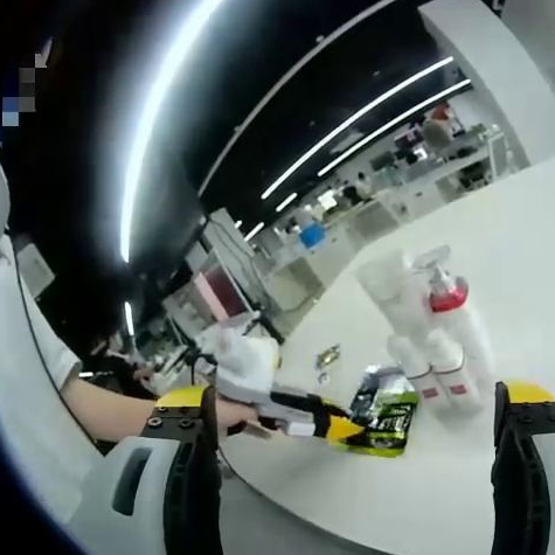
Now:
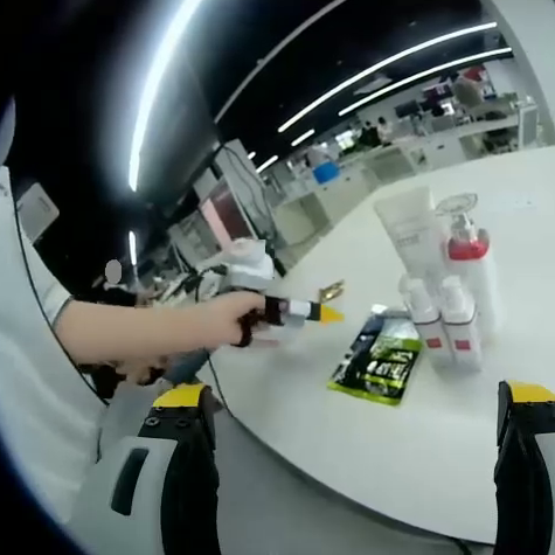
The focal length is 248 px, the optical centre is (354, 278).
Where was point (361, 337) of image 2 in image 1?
[359, 397]
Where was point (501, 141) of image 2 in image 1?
[476, 176]
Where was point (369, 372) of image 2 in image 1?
[372, 429]
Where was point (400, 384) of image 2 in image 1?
[402, 436]
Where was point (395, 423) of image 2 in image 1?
[402, 473]
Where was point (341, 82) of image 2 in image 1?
[317, 142]
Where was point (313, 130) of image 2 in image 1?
[296, 193]
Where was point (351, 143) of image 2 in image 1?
[333, 202]
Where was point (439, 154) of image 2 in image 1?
[419, 202]
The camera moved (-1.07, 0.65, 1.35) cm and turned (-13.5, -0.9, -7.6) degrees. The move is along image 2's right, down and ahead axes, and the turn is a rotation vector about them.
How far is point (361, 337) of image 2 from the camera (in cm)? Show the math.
Match in image 1: (359, 397)
Lens distortion: too large to triangulate
Depth ≈ 37.4 cm
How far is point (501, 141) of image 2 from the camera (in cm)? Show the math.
Match in image 1: (476, 176)
Lens distortion: too large to triangulate
Depth ≈ 235.9 cm
